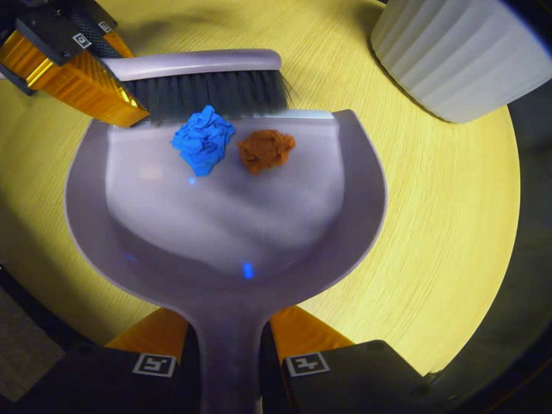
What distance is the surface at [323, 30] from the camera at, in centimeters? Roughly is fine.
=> 23cm
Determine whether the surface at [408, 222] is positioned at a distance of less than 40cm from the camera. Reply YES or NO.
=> YES
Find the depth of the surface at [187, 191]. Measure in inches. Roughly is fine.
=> 6in
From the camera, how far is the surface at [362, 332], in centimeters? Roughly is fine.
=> 18cm
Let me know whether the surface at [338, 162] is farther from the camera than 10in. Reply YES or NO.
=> NO
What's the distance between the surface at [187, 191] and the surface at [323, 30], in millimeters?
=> 277mm
